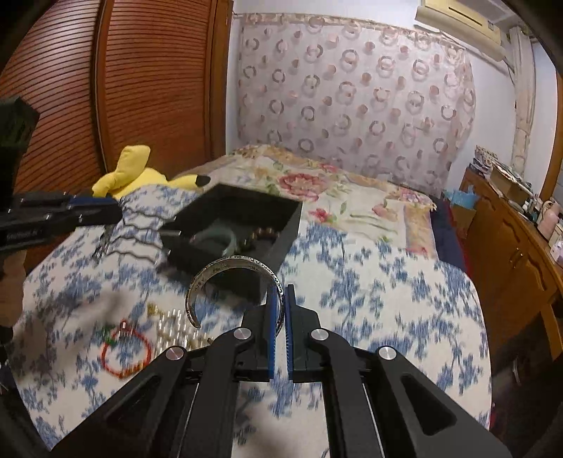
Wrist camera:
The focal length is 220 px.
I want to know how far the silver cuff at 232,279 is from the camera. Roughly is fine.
21 centimeters

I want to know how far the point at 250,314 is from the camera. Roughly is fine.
10 centimeters

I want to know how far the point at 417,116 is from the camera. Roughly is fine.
139 centimeters

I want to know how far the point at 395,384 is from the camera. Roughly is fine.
5 centimeters

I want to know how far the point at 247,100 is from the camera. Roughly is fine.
189 centimeters

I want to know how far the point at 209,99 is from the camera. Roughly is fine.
108 centimeters

